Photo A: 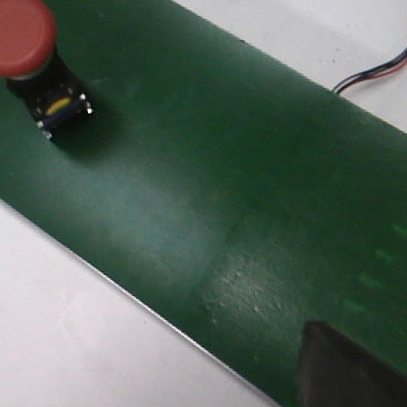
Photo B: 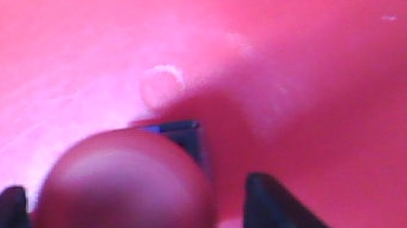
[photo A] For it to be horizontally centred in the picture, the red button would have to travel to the right.
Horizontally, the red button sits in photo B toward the left.
